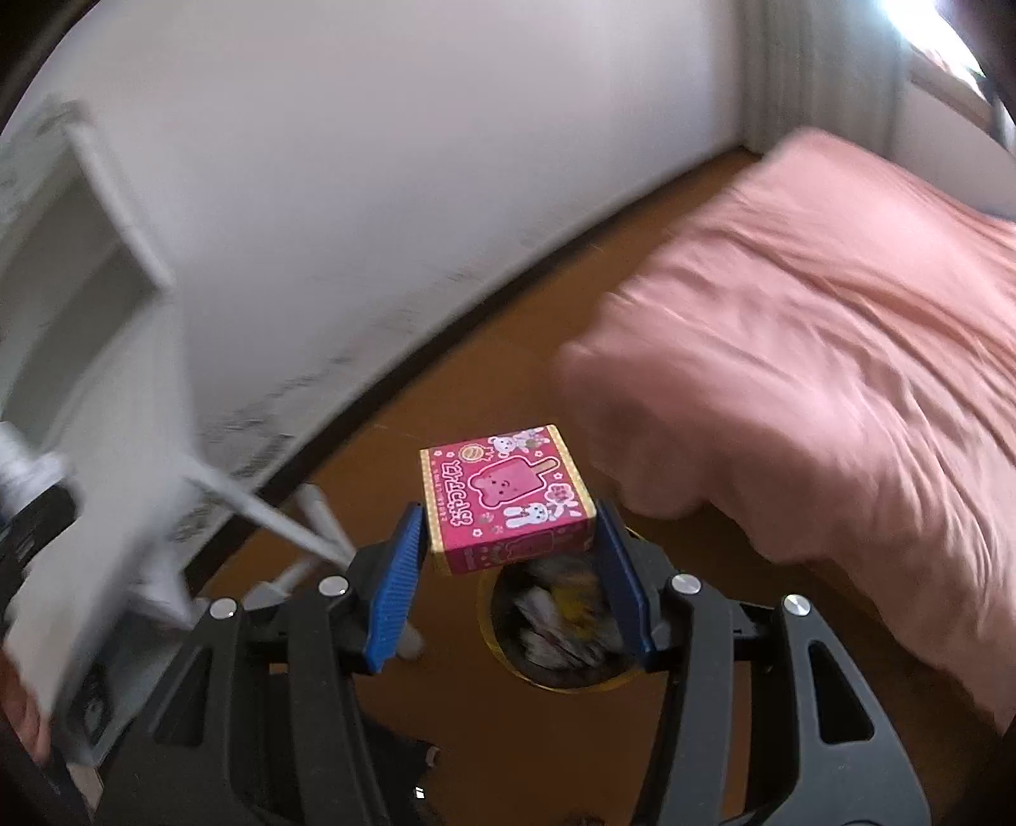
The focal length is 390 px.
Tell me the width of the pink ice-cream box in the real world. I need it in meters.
0.048 m
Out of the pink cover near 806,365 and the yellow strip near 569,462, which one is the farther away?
The pink cover
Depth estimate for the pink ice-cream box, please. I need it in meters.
0.115 m
